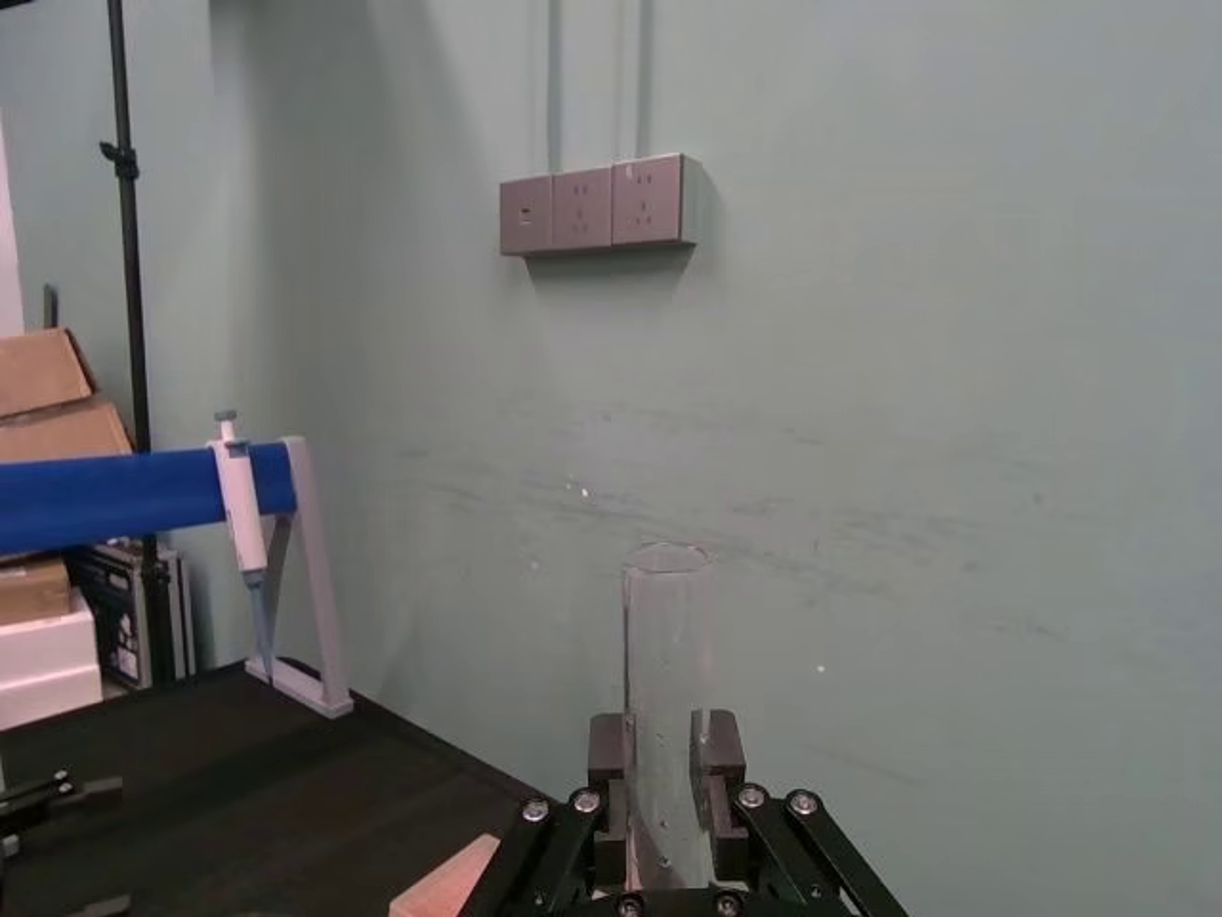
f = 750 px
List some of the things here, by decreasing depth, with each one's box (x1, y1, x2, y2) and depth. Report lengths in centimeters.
black electronic device: [65, 541, 197, 690], 159.8 cm
cardboard box: [0, 395, 132, 462], 158.7 cm
cardboard box: [0, 329, 95, 418], 155.3 cm
cardboard box: [0, 558, 71, 625], 151.7 cm
white foam box: [0, 590, 103, 730], 149.2 cm
cardboard box: [0, 665, 103, 730], 147.0 cm
cardboard box: [0, 590, 99, 684], 146.9 cm
wall power socket: [500, 155, 703, 256], 79.1 cm
blue and white rack: [0, 437, 353, 718], 58.2 cm

